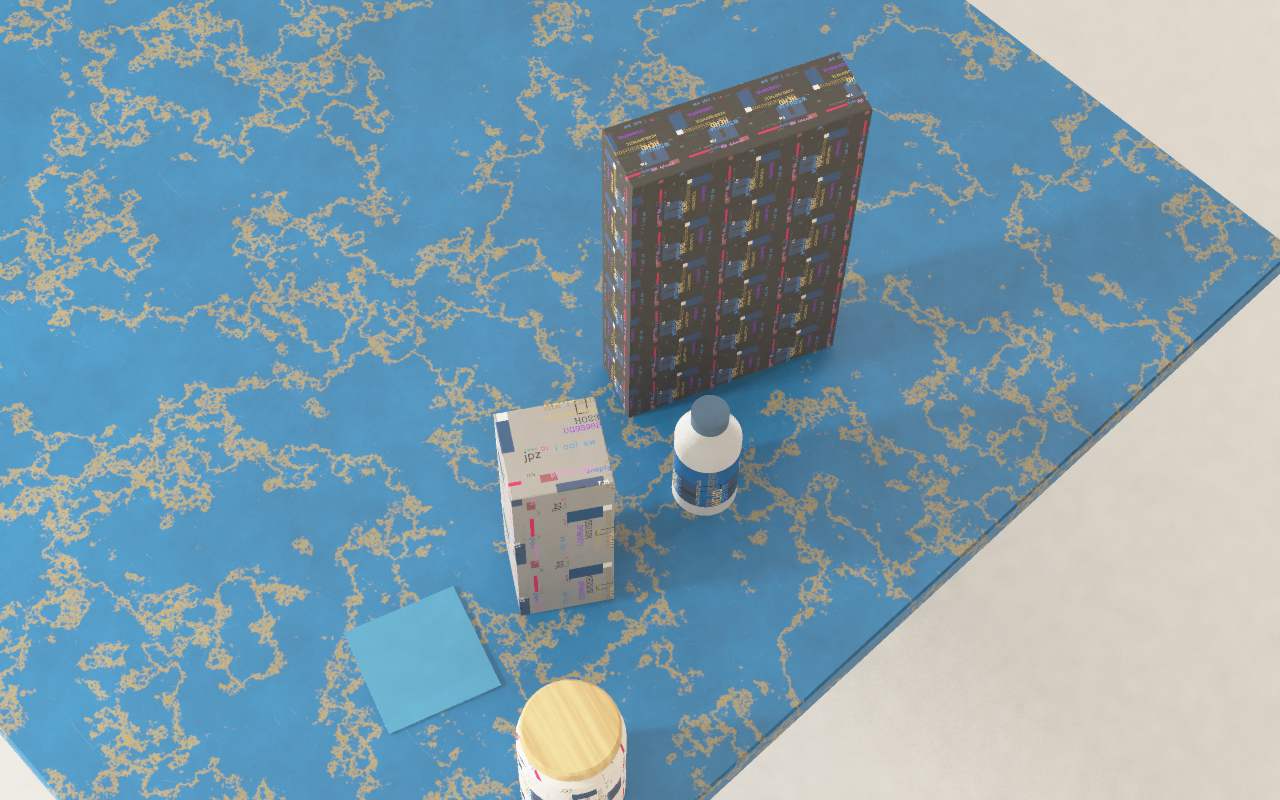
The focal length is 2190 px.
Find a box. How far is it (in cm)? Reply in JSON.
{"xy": [729, 230], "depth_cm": 163.6}
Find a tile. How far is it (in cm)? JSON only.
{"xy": [421, 660], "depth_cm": 170.7}
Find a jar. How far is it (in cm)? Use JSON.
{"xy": [571, 744], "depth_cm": 154.6}
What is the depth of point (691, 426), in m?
1.694
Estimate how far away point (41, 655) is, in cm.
170.8
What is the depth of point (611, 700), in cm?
156.3
